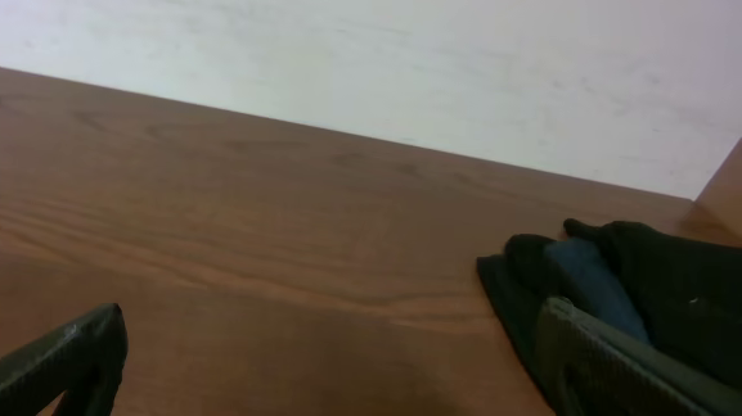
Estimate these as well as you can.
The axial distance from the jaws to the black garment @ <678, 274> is 9.2 inches.
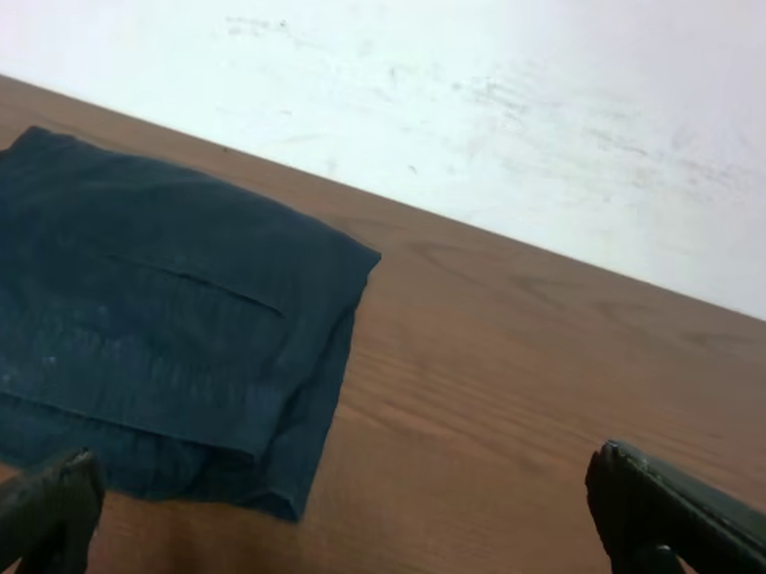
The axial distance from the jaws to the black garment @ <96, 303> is 6.7 inches.
